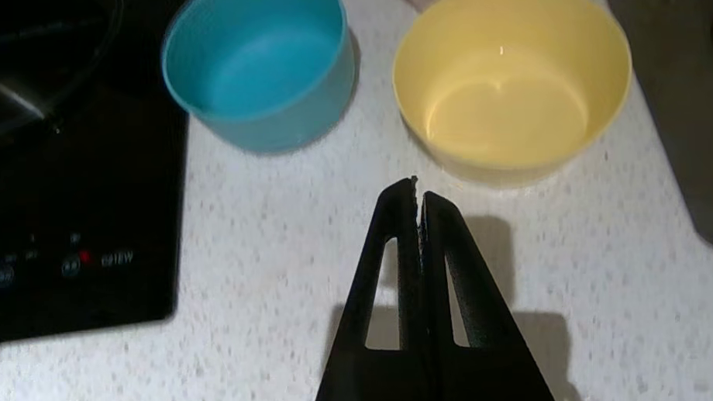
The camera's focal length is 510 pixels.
> Report the depth value at the spot at pixel (270, 235). Tell me briefly.
About 31.4 centimeters from the camera.
> For the log: distance between the spot at pixel (209, 263) and the spot at pixel (294, 330)? Tell me briefly.
Close to 7.2 centimeters.
> Length of the straight line joining the spot at pixel (107, 15) and the spot at pixel (270, 235)? Tell me briefly.
~25.1 centimeters
> Distance, the spot at pixel (159, 347) to the spot at pixel (611, 176)? Tell me briefly.
Estimated: 28.1 centimeters.
> Quick one: depth of the spot at pixel (294, 330)? Tell me briefly.
Somewhere near 28.6 centimeters.
